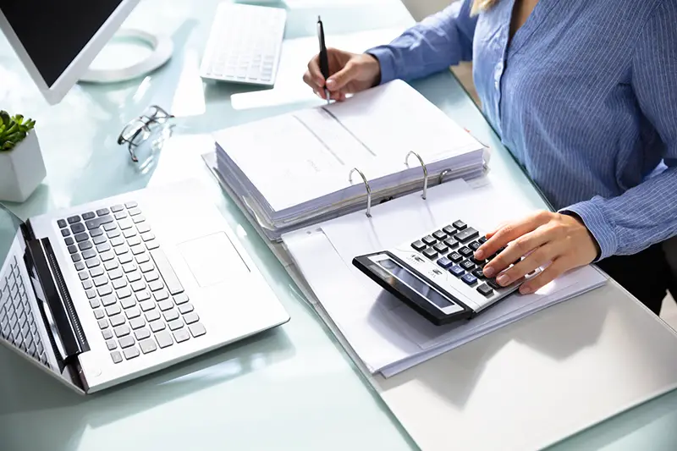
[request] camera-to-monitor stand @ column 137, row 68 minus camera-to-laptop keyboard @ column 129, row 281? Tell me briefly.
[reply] 0.45 m farther.
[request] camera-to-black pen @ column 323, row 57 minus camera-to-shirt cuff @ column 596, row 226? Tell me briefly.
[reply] 0.30 m farther.
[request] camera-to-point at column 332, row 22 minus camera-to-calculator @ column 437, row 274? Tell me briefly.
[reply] 0.68 m farther.
